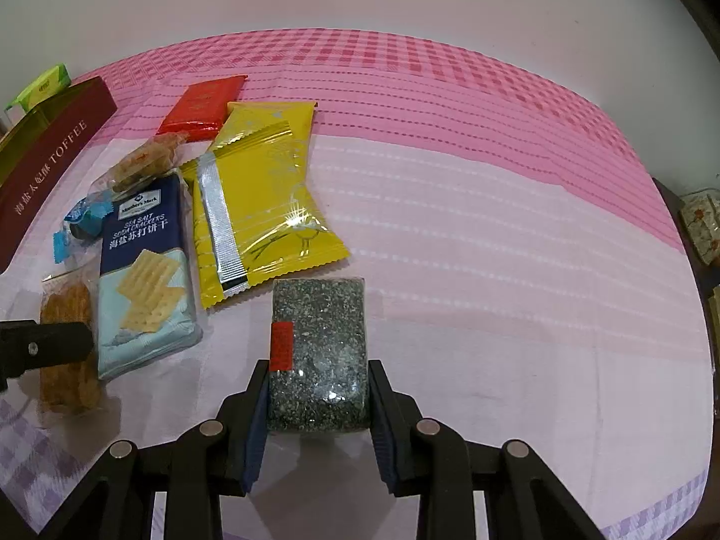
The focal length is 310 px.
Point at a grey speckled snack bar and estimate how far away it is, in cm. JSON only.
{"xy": [323, 394], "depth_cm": 10.1}
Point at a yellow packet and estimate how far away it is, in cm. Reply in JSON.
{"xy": [276, 234], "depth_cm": 14.5}
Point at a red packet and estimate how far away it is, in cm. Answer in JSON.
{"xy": [201, 109], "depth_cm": 20.7}
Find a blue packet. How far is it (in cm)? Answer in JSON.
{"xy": [145, 299], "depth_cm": 13.0}
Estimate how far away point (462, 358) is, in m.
0.129
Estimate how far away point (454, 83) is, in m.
0.244
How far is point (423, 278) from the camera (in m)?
0.147
